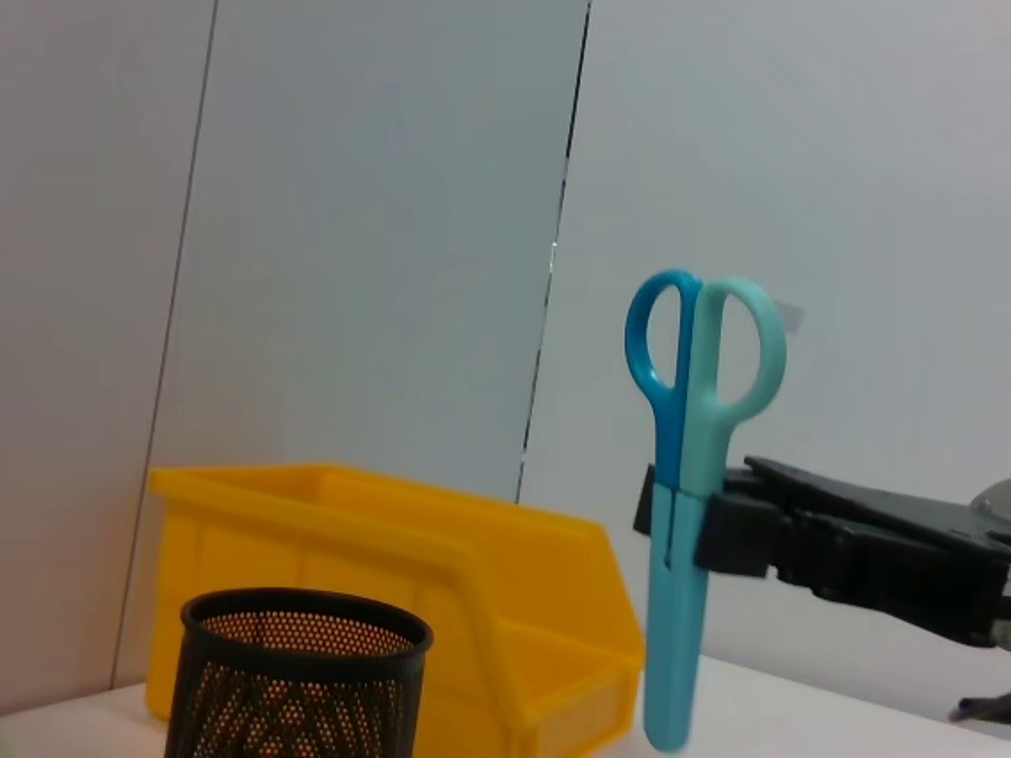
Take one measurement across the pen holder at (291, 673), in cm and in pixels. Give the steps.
Physical span ≈ 7.5 cm
Opposite edges: (178, 673), (422, 673)
Span in pixels = 422 - 178 = 244 px
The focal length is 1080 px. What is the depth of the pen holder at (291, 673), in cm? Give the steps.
Depth = focal length * physical span / span in pixels = 1080 * 7.5 / 244 = 33.2 cm
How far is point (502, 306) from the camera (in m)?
0.860
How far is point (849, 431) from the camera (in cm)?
80.0
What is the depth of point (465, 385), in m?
0.828
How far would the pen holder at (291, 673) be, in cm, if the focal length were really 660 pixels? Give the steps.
Depth = focal length * physical span / span in pixels = 660 * 7.5 / 244 = 20.3 cm
